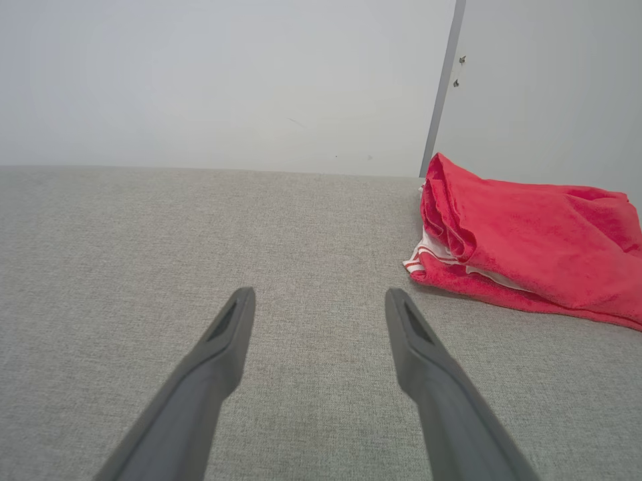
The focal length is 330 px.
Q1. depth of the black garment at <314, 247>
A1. I'd need a view that shows the black garment, and this one doesn't.

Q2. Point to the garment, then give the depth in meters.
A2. <531, 241>, 0.266 metres

